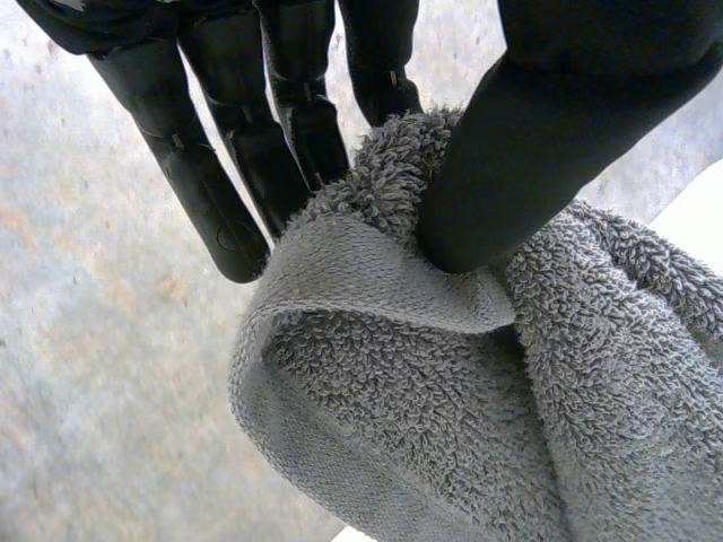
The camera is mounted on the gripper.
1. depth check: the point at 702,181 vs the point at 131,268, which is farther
point at 702,181
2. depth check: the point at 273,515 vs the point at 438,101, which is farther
point at 438,101
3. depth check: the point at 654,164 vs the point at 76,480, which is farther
point at 654,164
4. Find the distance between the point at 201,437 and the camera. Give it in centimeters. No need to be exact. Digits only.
58
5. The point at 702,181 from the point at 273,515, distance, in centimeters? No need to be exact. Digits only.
90
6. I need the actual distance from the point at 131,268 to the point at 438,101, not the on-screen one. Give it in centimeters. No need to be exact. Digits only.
54
